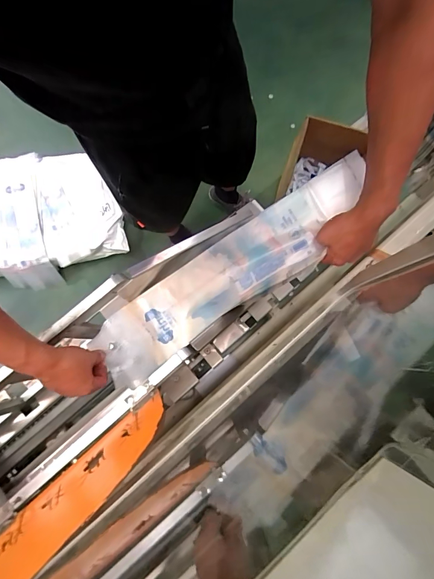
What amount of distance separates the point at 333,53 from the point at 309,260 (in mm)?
1253

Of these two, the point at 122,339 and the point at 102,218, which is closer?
the point at 122,339

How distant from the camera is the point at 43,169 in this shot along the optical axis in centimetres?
136.0

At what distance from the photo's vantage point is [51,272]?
52.77 inches

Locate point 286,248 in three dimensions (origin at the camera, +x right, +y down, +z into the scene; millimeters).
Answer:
(119, -70, 599)

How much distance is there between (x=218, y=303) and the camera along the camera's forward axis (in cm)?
64.4

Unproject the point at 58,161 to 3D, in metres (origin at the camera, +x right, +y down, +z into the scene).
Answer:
(-0.620, -0.500, 1.363)

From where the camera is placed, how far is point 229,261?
636 millimetres

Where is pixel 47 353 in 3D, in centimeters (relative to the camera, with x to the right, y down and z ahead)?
(-22.0, 8.2, 45.2)

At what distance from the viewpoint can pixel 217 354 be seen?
0.756 metres

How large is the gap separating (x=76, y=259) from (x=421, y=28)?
47.49 inches

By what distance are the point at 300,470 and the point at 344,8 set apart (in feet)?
5.239

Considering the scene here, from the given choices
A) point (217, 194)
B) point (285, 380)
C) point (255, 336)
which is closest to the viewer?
point (285, 380)

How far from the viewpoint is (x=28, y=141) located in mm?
1434

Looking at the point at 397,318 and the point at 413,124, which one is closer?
the point at 413,124

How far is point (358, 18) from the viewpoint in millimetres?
1313

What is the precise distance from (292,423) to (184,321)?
27.1 centimetres

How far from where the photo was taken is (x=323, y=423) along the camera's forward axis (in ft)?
2.065

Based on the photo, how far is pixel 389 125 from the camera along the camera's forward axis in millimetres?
410

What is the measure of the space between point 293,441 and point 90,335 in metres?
0.425

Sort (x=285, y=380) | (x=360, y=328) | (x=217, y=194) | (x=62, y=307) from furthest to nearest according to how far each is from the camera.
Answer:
(x=62, y=307) → (x=217, y=194) → (x=285, y=380) → (x=360, y=328)

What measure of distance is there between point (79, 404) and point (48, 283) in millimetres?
761
